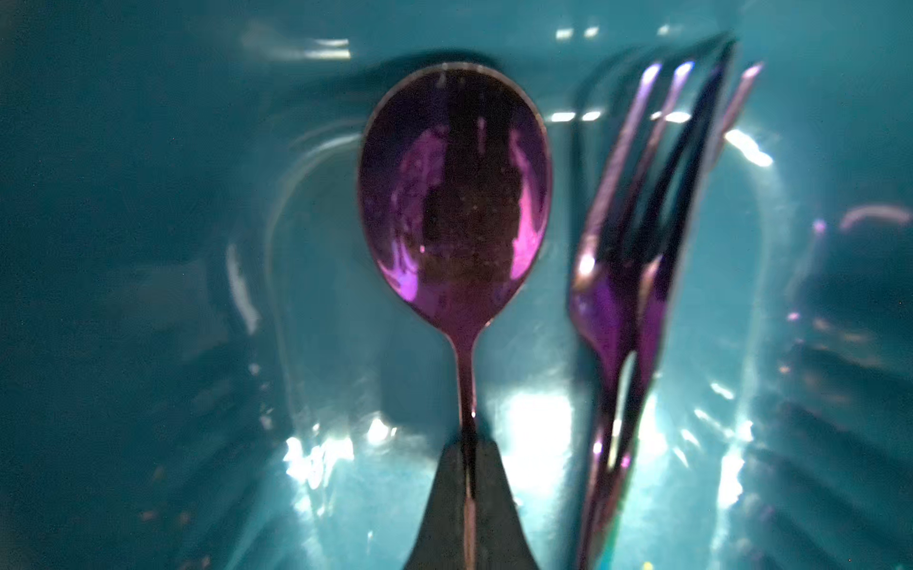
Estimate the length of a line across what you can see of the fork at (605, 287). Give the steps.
Actual span: about 2.6 cm
Edge pixels: (571, 276), (667, 307)
Apparent span = sqrt((667 - 571)^2 + (307 - 276)^2) = 101 px
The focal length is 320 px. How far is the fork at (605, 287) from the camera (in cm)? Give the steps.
Distance from the camera = focal length * actual span / apparent span = 320 * 2.6 / 101 = 8.2 cm
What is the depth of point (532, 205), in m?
0.069
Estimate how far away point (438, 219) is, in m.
0.071
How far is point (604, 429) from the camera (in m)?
0.094
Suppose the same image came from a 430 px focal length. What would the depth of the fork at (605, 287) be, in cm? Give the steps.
Distance from the camera = focal length * actual span / apparent span = 430 * 2.6 / 101 = 11.1 cm
